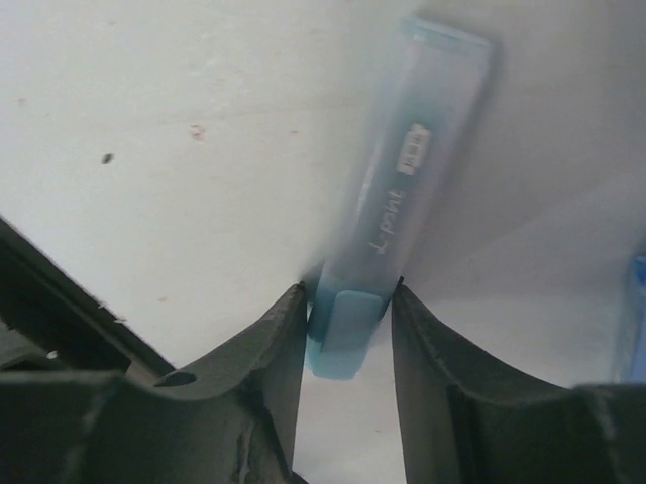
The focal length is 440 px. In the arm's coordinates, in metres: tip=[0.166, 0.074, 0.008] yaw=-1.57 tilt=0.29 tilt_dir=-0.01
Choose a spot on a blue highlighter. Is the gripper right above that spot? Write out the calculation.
Blue highlighter: pixel (430, 90)
Spot straight below the gripper: (348, 291)
Offset right in the image ≈ 0.021 m
Offset up in the image ≈ 0.068 m
Image right, in the arm's axes = (cos(yaw), sin(yaw)) = (cos(-1.57), sin(-1.57)) = (0.001, -1.000)
Image up, in the arm's axes = (-sin(yaw), cos(yaw)) = (1.000, 0.001)
Move = offset right * image right + offset up * image up = 0.021 * (0.001, -1.000) + 0.068 * (1.000, 0.001) = (0.068, -0.021) m
New position = tip + move = (0.166, 0.074) + (0.068, -0.021) = (0.234, 0.053) m
Length of the move = sqrt(0.068^2 + (-0.021)^2) = 0.071 m
Lined up (within 0.02 m)? 0.071 >= 0.02, so no
